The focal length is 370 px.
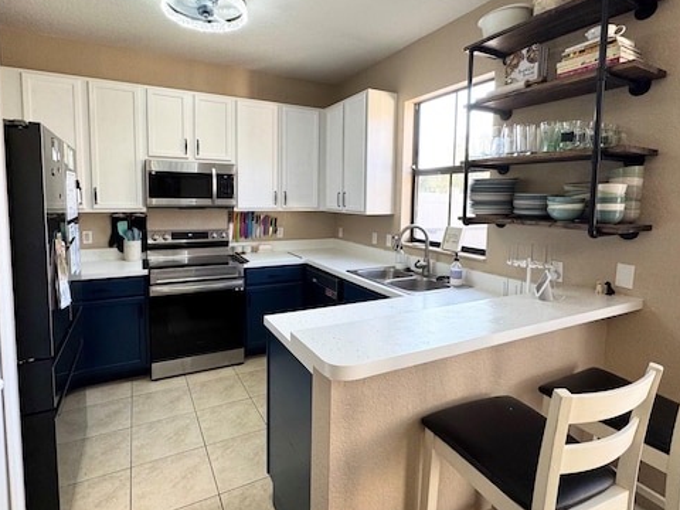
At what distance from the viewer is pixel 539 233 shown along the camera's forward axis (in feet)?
6.99

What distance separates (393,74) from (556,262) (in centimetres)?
201

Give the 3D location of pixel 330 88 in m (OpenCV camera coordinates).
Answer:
(-0.11, -1.82, 3.92)

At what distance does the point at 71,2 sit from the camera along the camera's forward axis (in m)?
2.19

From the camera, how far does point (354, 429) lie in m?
1.18

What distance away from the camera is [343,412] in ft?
3.78

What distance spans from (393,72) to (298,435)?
2.83 meters

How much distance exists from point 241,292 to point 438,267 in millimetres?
1593

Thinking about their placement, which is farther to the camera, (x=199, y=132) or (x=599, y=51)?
(x=199, y=132)

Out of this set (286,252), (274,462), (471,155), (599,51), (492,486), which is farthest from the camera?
(286,252)

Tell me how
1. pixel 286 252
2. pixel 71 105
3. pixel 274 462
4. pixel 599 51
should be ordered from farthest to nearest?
pixel 286 252 > pixel 71 105 > pixel 274 462 > pixel 599 51

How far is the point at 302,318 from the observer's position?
1.56 m

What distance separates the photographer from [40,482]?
144 cm

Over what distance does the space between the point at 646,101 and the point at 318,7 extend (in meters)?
1.87

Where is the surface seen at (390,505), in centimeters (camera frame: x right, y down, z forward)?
(16, 83, 133)

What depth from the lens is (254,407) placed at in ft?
8.53

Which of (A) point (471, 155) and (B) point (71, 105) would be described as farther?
(B) point (71, 105)

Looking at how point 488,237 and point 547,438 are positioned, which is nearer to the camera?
point 547,438

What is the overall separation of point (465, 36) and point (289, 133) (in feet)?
5.71

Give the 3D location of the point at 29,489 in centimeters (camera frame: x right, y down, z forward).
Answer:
(-119, 89, 143)

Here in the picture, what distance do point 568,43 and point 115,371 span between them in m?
3.57

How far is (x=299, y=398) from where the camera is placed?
4.67 ft

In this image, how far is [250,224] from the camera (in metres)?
3.69
